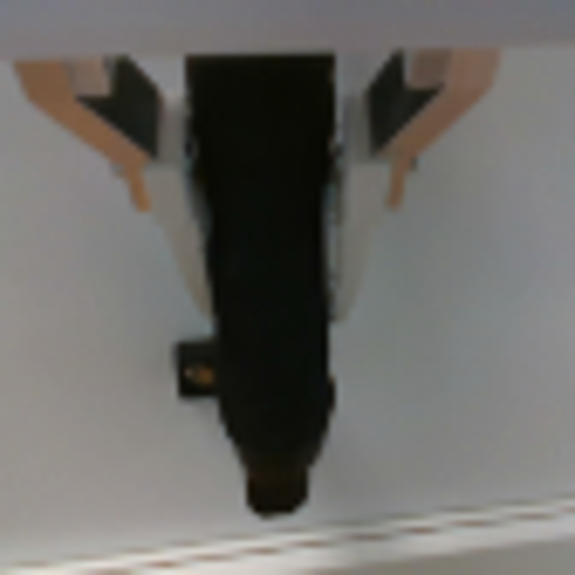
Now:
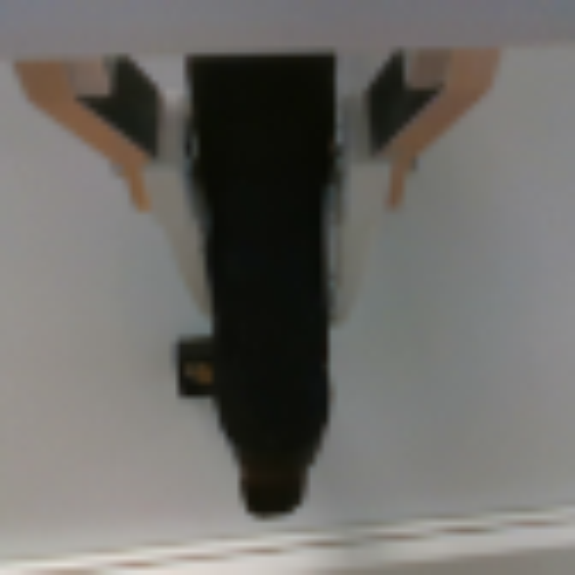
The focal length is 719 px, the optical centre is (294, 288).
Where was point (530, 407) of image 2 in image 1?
[467, 407]
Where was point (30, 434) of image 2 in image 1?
out of view
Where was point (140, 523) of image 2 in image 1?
[75, 535]
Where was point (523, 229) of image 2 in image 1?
[448, 229]
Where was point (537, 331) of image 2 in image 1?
[469, 331]
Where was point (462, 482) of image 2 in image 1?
[402, 484]
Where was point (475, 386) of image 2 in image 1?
[410, 388]
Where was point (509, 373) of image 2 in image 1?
[444, 373]
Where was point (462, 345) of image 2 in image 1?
[394, 347]
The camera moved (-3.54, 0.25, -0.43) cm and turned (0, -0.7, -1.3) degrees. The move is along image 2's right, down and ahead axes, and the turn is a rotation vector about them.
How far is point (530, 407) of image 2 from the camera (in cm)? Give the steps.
Same point in image 1: (467, 407)
Lens distortion: small
Corrected for the turn = (467, 407) rotated by (0, 0.7, 1.3) degrees = (474, 411)
Parallax in x = 474 - 530 = -56 px
Pixels from centre = 474 - 294 = 180 px
Depth = (focal length · move right - pixels from centre · move ahead) / parallax = (719 · (-3.54) - 180 · (-0.43)) / (-56) = (-2545.26 - (-77.4)) / (-56) = -2467.86 / (-56) = 44.1 cm
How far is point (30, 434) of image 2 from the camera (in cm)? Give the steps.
Same point in image 1: out of view, so can't triangulate
Estimated depth ≈ 41.6 cm
